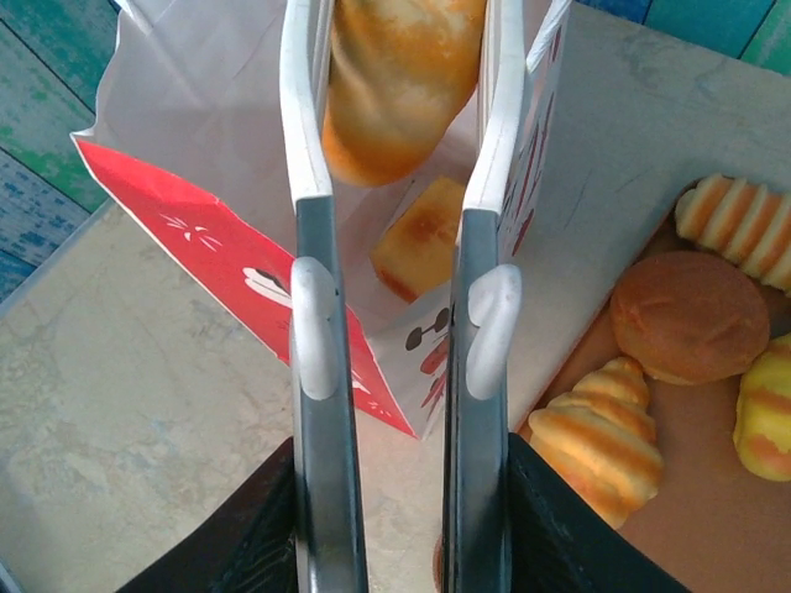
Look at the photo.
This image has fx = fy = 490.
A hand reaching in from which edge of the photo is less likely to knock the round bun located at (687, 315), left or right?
Left.
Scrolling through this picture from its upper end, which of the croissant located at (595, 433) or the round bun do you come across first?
The round bun.
